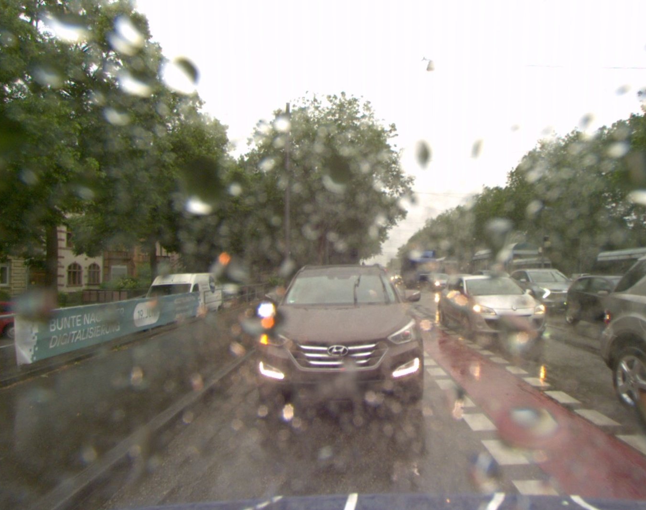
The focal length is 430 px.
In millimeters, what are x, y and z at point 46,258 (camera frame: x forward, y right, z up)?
(23669, -14197, -257)

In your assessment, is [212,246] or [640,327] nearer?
[640,327]

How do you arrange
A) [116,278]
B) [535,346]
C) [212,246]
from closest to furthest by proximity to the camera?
[535,346]
[212,246]
[116,278]

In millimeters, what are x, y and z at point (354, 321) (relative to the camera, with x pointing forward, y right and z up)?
(5103, 392, -790)

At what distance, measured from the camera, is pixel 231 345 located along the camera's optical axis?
9.62m

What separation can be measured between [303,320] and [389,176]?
124 feet

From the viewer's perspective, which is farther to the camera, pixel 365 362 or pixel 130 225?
pixel 130 225

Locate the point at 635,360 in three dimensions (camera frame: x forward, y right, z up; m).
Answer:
(4.43, 3.41, -1.14)

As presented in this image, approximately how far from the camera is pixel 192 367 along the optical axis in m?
7.50

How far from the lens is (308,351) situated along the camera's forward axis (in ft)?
14.6

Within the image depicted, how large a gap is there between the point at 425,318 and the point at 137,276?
41.4 metres

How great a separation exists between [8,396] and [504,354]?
27.5 feet

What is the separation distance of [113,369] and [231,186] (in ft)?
91.0

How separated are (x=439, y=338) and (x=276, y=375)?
7089 millimetres

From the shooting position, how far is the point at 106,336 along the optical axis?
331 inches

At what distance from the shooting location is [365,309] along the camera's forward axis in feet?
20.0

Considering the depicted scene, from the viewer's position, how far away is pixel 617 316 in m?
4.59

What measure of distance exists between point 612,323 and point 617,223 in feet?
187

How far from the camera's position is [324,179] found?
3383 cm

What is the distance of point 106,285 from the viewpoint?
46522mm

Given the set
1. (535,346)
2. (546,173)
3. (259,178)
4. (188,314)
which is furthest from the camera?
(546,173)

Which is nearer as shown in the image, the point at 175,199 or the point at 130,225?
the point at 130,225

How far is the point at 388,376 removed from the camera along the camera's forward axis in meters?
4.24
